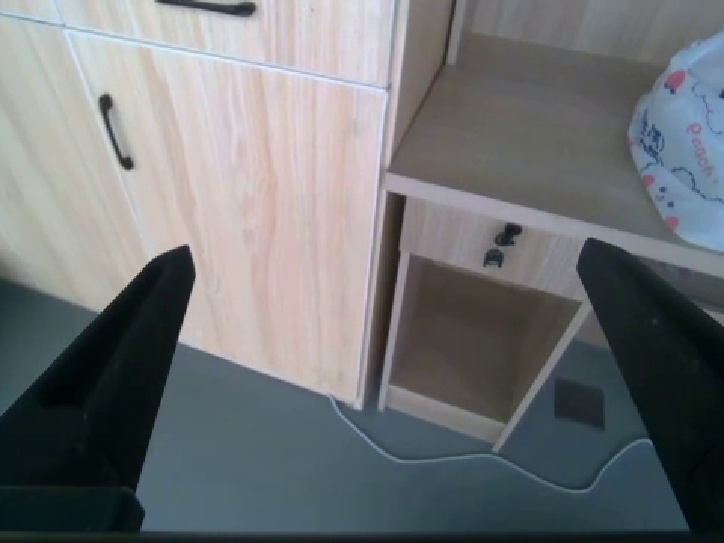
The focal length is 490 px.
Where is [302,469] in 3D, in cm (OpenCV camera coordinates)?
(-12.1, 39.9, 97.8)

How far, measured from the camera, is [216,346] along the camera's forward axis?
102.5 centimetres

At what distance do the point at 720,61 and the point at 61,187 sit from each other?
959 millimetres

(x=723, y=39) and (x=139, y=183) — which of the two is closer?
(x=723, y=39)

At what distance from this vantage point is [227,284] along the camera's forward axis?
0.859 m

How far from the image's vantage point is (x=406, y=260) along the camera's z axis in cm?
72.5

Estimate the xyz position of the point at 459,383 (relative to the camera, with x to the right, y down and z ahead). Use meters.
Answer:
(0.195, 0.229, 1.008)

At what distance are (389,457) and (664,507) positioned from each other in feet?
1.751

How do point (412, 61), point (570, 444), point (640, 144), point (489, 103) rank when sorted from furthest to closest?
1. point (570, 444)
2. point (489, 103)
3. point (640, 144)
4. point (412, 61)

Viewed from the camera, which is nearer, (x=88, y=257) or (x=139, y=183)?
(x=139, y=183)

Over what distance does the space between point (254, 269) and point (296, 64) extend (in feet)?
1.187

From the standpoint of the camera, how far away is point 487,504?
3.168ft

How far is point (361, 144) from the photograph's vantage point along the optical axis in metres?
0.587

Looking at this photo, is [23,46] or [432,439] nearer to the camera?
[23,46]

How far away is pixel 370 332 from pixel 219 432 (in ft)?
1.382

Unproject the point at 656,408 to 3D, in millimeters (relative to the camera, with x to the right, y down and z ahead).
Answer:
(58, 27, 100)

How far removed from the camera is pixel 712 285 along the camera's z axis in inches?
24.50

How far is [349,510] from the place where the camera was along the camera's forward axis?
941mm

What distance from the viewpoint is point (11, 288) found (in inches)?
46.41

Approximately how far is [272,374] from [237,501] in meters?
0.251

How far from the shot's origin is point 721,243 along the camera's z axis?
540mm

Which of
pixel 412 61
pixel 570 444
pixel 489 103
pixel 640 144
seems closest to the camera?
pixel 412 61

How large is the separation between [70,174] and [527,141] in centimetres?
70.3
